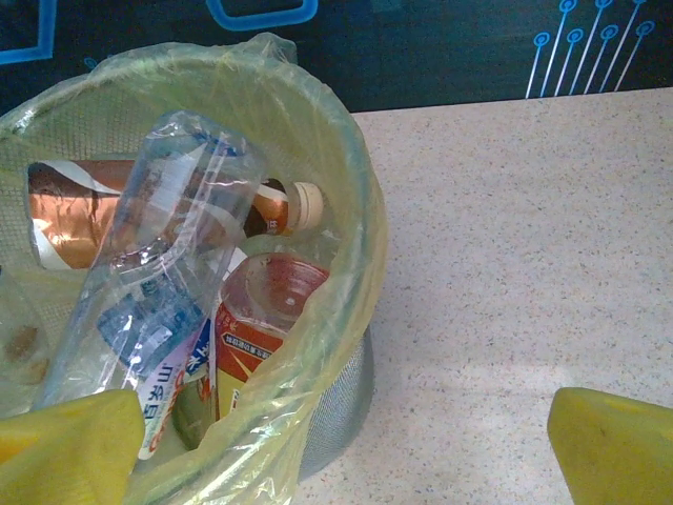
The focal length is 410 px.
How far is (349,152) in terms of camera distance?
0.606 feet

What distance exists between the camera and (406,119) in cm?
57.9

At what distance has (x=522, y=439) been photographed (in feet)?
1.192

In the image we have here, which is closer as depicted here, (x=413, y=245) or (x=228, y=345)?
(x=228, y=345)

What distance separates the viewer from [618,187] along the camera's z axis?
46.9 cm

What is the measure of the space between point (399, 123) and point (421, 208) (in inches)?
5.91

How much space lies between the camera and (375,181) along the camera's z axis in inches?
7.18

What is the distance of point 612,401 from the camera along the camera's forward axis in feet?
0.269

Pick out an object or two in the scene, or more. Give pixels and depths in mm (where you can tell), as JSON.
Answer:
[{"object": "crushed clear bottle", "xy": [158, 242]}, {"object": "red-brown-labelled bottle", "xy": [258, 316], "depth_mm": 193}]

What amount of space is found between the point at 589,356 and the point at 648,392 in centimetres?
5.3

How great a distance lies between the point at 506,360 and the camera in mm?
399

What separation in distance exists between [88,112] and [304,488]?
35.0 cm

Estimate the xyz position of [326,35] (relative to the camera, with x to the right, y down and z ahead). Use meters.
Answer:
(-0.014, -0.274, 0.507)

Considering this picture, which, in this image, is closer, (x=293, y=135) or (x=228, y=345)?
(x=228, y=345)

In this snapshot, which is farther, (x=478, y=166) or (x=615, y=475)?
(x=478, y=166)

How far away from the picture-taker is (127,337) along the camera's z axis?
6.70 inches

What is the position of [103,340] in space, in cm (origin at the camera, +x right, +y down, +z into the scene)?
(-9.7, 3.5, 16.9)

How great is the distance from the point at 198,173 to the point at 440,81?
46.0 cm
